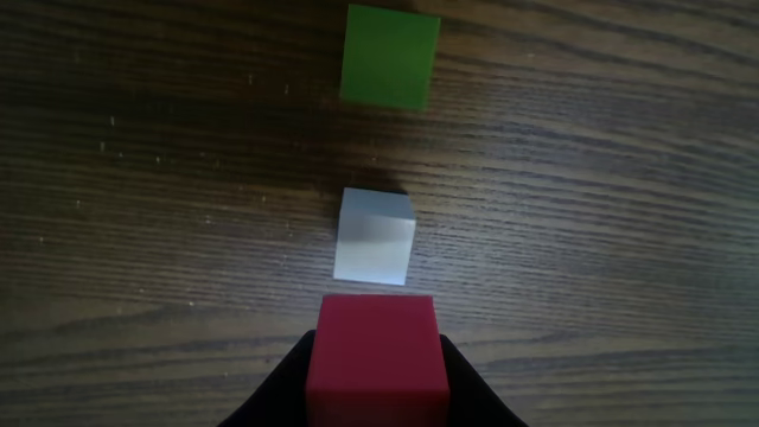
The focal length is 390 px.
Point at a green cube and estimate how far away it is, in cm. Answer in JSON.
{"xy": [391, 37], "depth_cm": 10.8}
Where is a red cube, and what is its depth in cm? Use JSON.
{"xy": [377, 378], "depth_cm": 7.1}
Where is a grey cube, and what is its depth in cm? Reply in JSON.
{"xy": [377, 221], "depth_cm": 13.2}
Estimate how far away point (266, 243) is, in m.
0.16
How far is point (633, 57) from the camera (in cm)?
13.6
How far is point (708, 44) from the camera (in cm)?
13.5
